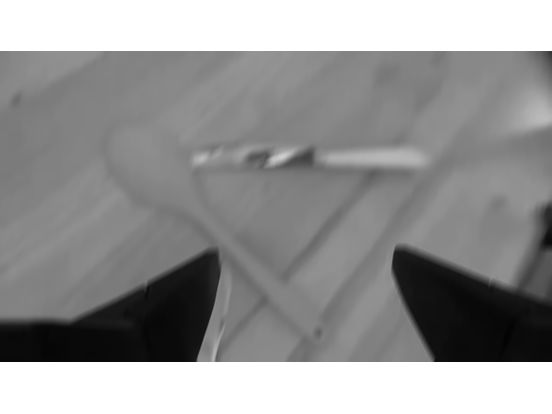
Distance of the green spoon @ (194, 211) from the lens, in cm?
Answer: 18.1
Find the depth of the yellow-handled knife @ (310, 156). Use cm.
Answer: 22.1
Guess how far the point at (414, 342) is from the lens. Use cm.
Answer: 25.3
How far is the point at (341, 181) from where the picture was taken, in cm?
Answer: 23.4
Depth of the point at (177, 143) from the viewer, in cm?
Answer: 18.4
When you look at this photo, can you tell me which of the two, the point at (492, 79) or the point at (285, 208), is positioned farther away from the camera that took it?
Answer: point at (492, 79)
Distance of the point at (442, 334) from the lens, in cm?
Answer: 7.9
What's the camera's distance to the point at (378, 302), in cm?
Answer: 24.0
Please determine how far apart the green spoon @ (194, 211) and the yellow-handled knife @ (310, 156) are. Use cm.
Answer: 9.9
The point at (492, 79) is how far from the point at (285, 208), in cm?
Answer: 31.9
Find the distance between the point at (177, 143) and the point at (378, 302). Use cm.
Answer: 20.4
